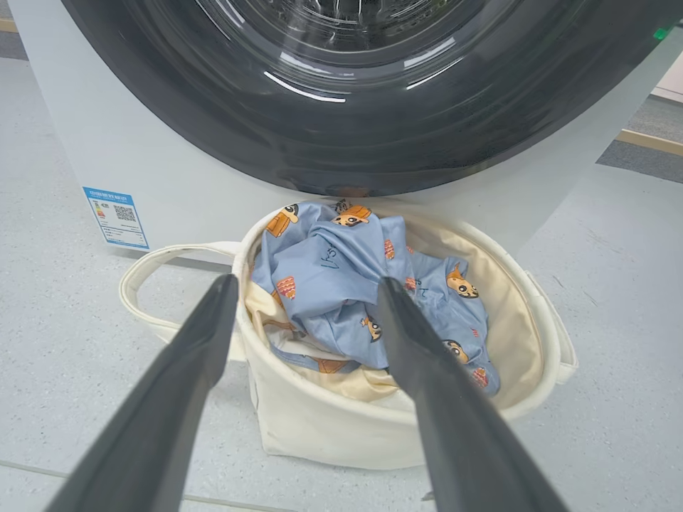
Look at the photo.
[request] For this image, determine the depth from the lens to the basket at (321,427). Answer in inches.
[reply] 12.2
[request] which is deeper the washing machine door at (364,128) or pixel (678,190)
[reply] pixel (678,190)
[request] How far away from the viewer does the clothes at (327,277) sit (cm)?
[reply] 31.7
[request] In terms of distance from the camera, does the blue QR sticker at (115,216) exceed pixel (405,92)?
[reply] yes
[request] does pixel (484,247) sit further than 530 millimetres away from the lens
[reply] no
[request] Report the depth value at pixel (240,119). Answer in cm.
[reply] 33.3
